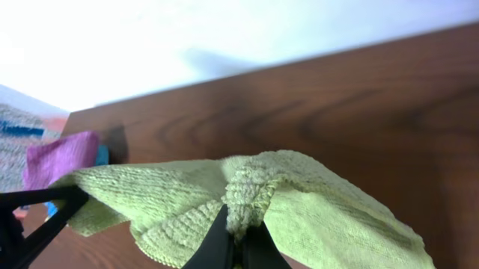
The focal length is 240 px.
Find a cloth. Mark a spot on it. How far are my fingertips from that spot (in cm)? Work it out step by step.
Where the fingertips would meet: at (236, 222), depth ≈ 9.5 cm
Cloth: at (67, 155), depth ≈ 48.4 cm
Ahead = object depth − fingertip depth = 48.4 − 9.5 = 38.9 cm
Right of the fingertips ≈ -34.1 cm
Down from the fingertips ≈ 1.0 cm
Distance = √(ahead² + right² + down²) = √(38.9² + (-34.1)² + 1.0²) = 51.7 cm
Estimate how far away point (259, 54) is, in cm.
38.1
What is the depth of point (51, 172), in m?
0.483
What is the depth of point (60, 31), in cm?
45.5
